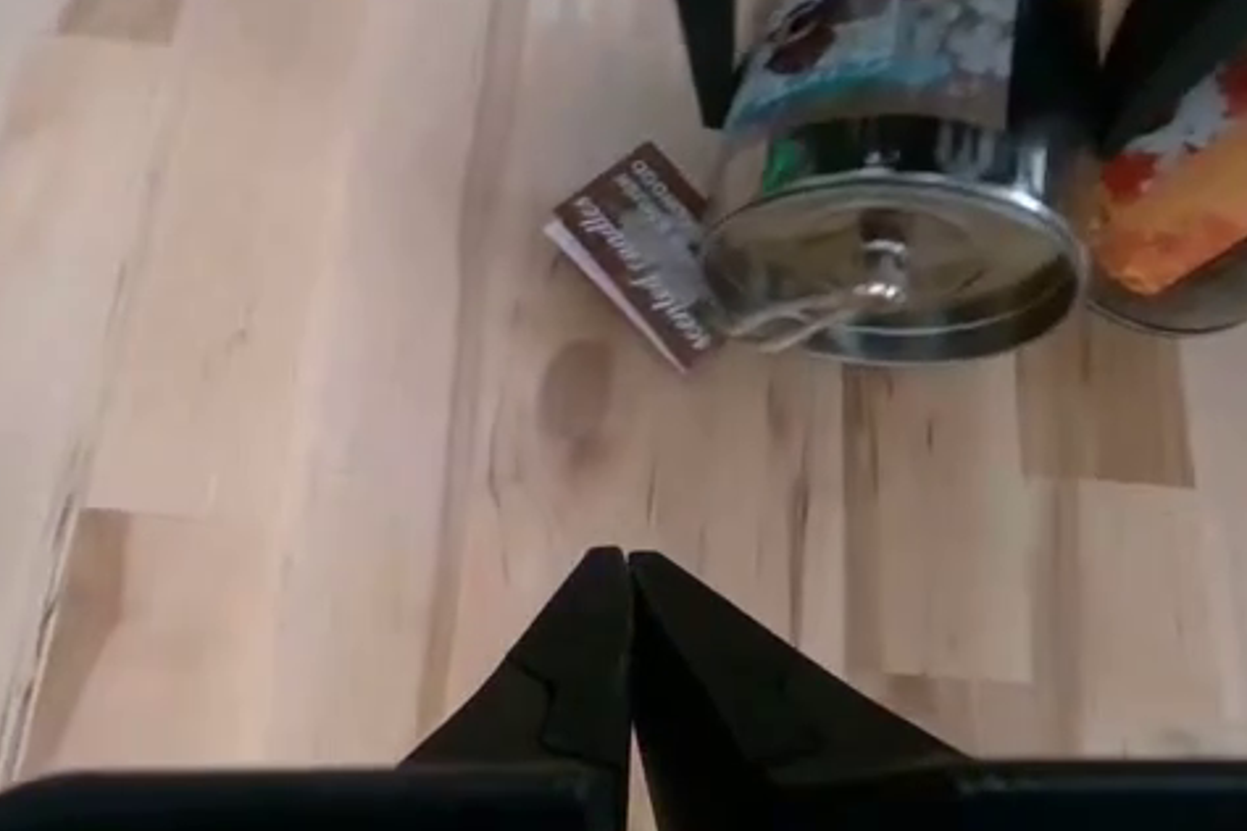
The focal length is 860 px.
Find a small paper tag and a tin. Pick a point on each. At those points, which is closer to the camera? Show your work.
Small paper tag: at (627, 224), depth ≈ 21.7 cm
Tin: at (906, 169), depth ≈ 14.6 cm
Depths: 14.6 < 21.7
Closer: tin
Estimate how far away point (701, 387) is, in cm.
20.7
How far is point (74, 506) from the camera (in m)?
0.194
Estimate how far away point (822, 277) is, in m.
0.169
